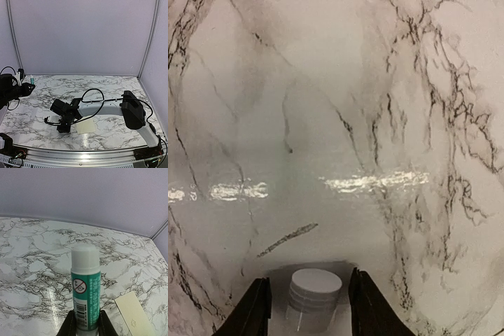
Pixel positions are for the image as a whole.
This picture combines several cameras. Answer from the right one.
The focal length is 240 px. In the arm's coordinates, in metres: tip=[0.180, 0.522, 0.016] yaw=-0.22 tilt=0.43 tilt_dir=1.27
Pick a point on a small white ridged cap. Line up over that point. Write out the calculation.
Small white ridged cap: at (316, 291)
Spot straight below the gripper: (305, 289)
Gap right in the image ≈ 0.003 m
Gap up in the image ≈ 0.005 m
Image right, in the arm's axes = (cos(yaw), sin(yaw)) = (cos(-0.22), sin(-0.22)) = (0.976, -0.218)
Image up, in the arm's axes = (-sin(yaw), cos(yaw)) = (0.218, 0.976)
Move = gap right · image right + gap up · image up = 0.003 · (0.976, -0.218) + 0.005 · (0.218, 0.976) = (0.004, 0.004) m
Target = tip + move = (0.180, 0.522) + (0.004, 0.004) = (0.184, 0.526) m
Length of the move = √(0.004² + 0.004²) = 0.006 m
Already lined up (within 0.02 m)? 0.006 < 0.02, so yes
